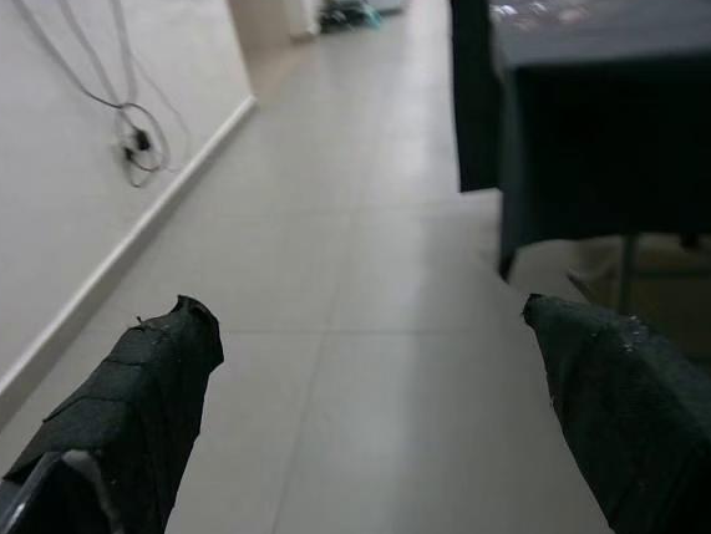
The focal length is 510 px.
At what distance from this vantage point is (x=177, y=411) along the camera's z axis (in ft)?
0.273

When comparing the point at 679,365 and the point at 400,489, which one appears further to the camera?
the point at 400,489

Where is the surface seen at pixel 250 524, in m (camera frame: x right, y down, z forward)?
(-0.179, 0.438, 0.863)

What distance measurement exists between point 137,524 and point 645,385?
73mm

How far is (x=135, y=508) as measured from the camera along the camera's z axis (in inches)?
2.71

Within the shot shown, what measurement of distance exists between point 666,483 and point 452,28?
1.162m

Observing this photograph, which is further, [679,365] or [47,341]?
[47,341]

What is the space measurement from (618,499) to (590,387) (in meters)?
0.017

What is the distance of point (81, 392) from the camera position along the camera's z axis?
0.071 metres

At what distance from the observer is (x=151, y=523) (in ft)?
0.241

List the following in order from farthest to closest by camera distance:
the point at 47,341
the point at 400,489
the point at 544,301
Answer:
1. the point at 47,341
2. the point at 400,489
3. the point at 544,301

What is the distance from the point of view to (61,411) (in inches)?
2.86

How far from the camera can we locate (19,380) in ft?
3.681

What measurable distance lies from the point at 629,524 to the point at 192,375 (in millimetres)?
72

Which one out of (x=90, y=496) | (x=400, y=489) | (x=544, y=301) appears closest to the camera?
(x=90, y=496)

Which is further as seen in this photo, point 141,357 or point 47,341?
point 47,341

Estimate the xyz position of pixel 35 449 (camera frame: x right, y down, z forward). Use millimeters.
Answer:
(-39, 23, 62)

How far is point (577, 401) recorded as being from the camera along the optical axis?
88 mm

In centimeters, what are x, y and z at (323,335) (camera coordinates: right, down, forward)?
(-7.6, 15.4, 115.2)

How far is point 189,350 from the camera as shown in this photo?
89mm

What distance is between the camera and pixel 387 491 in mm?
872

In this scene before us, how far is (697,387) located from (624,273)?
909 mm

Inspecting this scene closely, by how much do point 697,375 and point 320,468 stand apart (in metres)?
0.921
